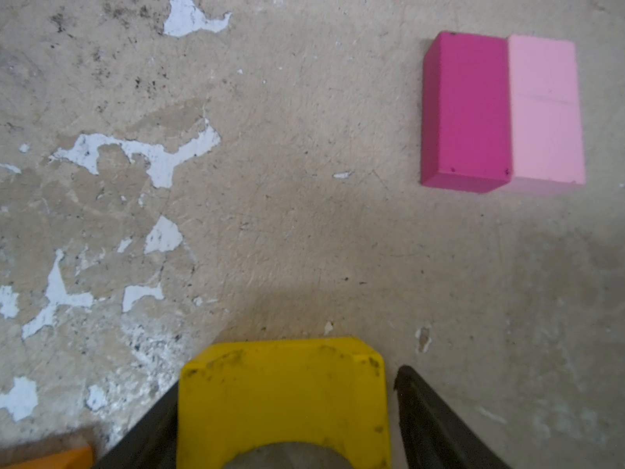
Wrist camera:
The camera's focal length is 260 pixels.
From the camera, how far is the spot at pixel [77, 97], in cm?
11.0 cm

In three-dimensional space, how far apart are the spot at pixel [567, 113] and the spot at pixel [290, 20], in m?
0.124 m

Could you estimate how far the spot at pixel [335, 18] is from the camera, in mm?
127 mm

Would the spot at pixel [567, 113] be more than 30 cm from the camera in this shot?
No

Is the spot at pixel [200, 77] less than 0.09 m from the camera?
No

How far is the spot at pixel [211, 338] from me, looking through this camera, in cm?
10.0 cm

